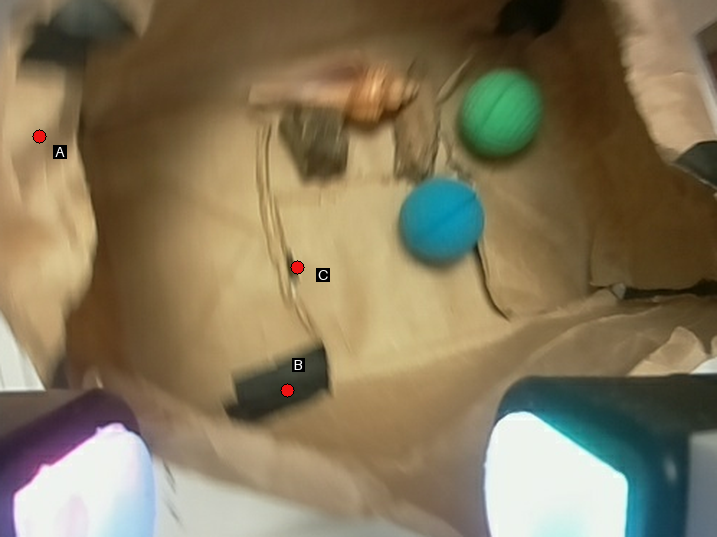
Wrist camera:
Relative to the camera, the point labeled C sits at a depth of 23.9 centimeters.
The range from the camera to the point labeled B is 22.9 centimeters.
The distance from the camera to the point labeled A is 12.7 centimeters.
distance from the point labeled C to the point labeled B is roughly 6.1 centimeters
